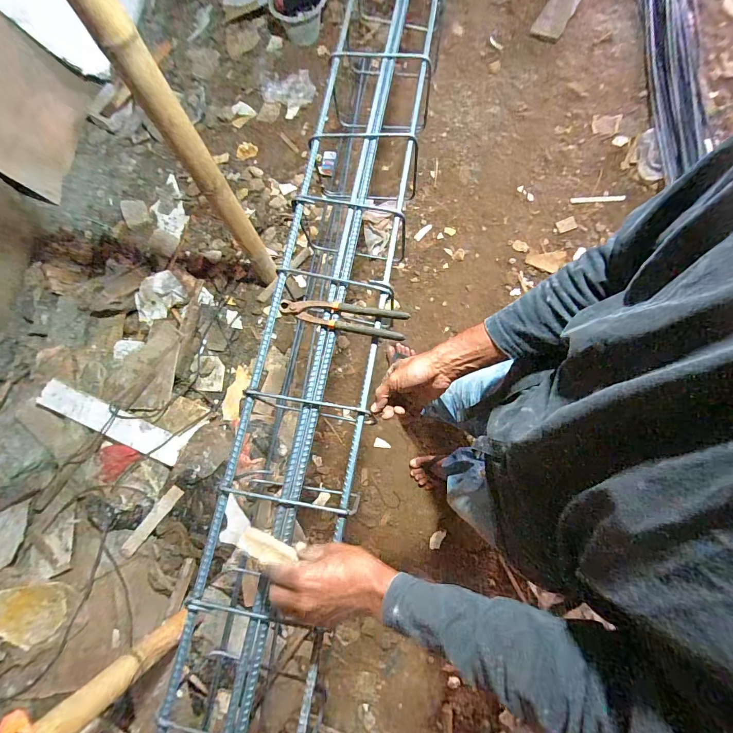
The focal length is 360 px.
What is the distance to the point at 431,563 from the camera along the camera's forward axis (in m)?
1.244

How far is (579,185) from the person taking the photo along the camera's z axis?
1.397 m

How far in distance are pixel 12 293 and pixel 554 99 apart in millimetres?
2406

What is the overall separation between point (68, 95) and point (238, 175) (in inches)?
32.20

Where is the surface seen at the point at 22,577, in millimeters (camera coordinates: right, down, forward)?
(-1091, 670, 1130)

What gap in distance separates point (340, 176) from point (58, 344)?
1378mm

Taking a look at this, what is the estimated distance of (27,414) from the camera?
4.370ft

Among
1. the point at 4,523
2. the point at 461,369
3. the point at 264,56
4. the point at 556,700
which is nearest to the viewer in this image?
the point at 556,700

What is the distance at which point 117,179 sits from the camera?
165.9cm

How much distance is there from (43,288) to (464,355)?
1.874 m

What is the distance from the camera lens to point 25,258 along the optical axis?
150.5cm

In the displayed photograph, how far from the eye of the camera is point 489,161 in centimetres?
148.5

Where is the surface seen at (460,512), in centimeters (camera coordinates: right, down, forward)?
(20.4, 31.6, 76.9)

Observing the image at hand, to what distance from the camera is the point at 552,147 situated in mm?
1447

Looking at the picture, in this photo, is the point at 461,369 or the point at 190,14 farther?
the point at 190,14

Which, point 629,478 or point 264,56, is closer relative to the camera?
point 629,478

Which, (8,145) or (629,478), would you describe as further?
(8,145)

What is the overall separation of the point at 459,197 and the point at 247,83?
1.200m

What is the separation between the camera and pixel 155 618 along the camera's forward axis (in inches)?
45.87

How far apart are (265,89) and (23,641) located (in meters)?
2.277

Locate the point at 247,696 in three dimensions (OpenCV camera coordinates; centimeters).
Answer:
(-40.0, 110.6, 119.6)

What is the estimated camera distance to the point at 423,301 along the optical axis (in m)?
1.382

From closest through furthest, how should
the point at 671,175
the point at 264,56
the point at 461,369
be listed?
1. the point at 461,369
2. the point at 671,175
3. the point at 264,56
